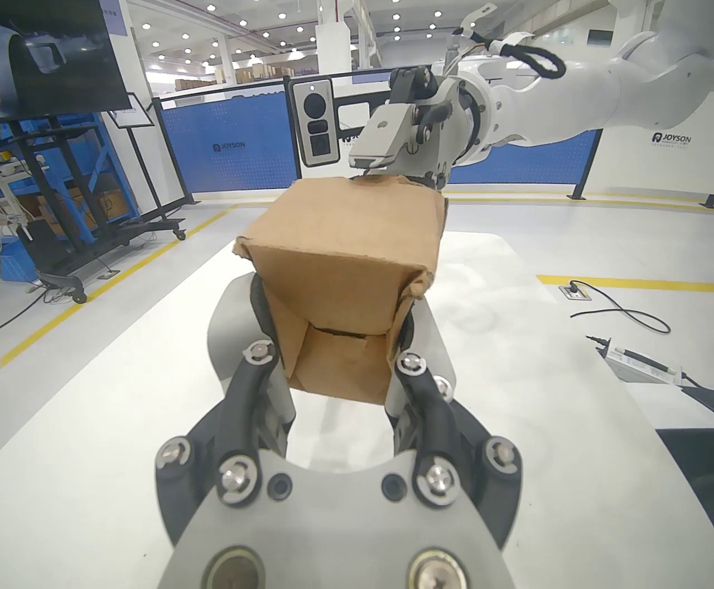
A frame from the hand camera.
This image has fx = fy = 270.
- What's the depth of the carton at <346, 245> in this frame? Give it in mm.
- Looks like 101 millimeters.
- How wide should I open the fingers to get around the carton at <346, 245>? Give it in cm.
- I'd put it at 6.9 centimeters.
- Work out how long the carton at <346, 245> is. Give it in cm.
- 11.2 centimeters end to end.
